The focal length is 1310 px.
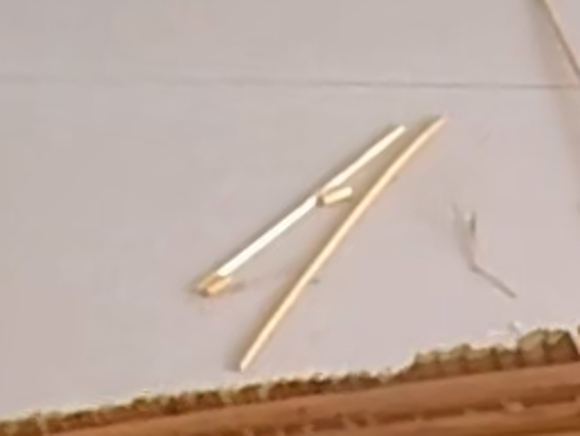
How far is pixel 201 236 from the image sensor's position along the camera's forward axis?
3.566ft

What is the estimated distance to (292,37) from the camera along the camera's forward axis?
128.6 cm

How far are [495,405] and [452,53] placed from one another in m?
0.990

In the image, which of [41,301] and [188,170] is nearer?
[41,301]

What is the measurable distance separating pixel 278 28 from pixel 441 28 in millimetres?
162

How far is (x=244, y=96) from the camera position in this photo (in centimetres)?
122.4

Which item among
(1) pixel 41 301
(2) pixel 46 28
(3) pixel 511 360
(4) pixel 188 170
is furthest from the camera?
(2) pixel 46 28

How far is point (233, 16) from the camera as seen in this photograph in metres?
1.315

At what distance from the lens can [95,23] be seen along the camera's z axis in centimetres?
130.9

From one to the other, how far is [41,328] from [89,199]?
13.7cm

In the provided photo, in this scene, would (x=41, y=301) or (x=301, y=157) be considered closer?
(x=41, y=301)

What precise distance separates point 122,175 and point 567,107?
0.396 meters

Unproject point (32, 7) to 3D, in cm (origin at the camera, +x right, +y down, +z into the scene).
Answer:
(-25.1, -20.6, 131.5)

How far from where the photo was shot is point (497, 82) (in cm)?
119.3

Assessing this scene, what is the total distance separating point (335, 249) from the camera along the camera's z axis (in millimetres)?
1075

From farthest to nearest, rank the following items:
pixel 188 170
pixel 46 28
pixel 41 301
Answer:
1. pixel 46 28
2. pixel 188 170
3. pixel 41 301

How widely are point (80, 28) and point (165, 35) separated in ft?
0.273

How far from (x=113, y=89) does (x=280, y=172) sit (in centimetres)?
20.9

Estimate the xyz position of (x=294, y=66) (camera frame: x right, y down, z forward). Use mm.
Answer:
(4, -144, 1251)

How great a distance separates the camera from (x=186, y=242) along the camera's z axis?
108.1 cm

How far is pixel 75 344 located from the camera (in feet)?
3.307

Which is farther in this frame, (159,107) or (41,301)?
(159,107)

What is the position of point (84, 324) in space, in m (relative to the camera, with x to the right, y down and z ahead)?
(-0.155, 0.081, 1.021)
